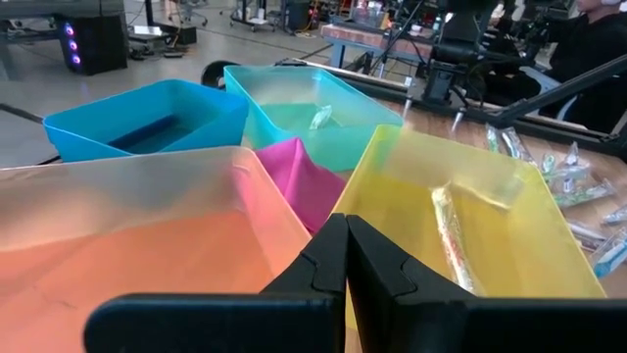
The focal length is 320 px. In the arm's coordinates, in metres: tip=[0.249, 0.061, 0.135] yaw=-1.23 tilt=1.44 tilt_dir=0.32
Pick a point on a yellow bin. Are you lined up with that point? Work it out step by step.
Yellow bin: pixel (527, 261)
Going straight down, the gripper lands: below the image
Offset right in the image ≈ 0.239 m
Offset up in the image ≈ 0.169 m
Image right, in the arm's axes = (cos(yaw), sin(yaw)) = (cos(-1.23), sin(-1.23)) = (0.334, -0.942)
Image up, in the arm's axes = (-sin(yaw), cos(yaw)) = (0.942, 0.334)
Move = offset right × image right + offset up × image up = 0.239 × (0.334, -0.942) + 0.169 × (0.942, 0.334) = (0.239, -0.169) m
Goal = tip + move = (0.249, 0.061) + (0.239, -0.169) = (0.488, -0.108) m
Distance to move = √(0.239² + (-0.169)²) = 0.293 m
Lined up (within 0.02 m)? 0.293 ≥ 0.02, so no
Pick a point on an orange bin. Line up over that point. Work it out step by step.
Orange bin: pixel (168, 222)
Going straight down, the gripper lands: below the image
Offset right in the image ≈ -0.142 m
Offset up in the image ≈ 0.181 m
Image right, in the arm's axes = (cos(yaw), sin(yaw)) = (cos(-1.23), sin(-1.23)) = (0.334, -0.942)
Image up, in the arm's axes = (-sin(yaw), cos(yaw)) = (0.942, 0.334)
Move = offset right × image right + offset up × image up = -0.142 × (0.334, -0.942) + 0.181 × (0.942, 0.334) = (0.123, 0.194) m
Goal = tip + move = (0.249, 0.061) + (0.123, 0.194) = (0.372, 0.255) m
Distance to move = √(0.123² + 0.194²) = 0.230 m
Lined up already (within 0.02 m)? 0.230 ≥ 0.02, so no
